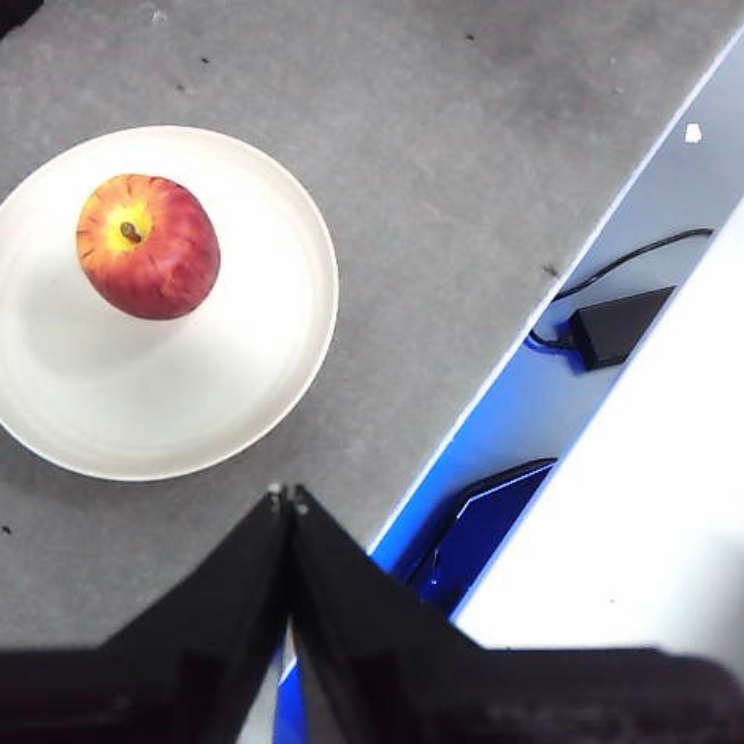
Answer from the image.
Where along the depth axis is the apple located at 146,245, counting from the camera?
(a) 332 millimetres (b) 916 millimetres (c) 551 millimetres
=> a
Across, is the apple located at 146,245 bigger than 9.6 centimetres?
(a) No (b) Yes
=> a
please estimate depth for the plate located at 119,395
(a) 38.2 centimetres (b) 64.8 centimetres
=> a
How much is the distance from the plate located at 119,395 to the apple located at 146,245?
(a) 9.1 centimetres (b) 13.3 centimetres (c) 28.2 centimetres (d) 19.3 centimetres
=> a
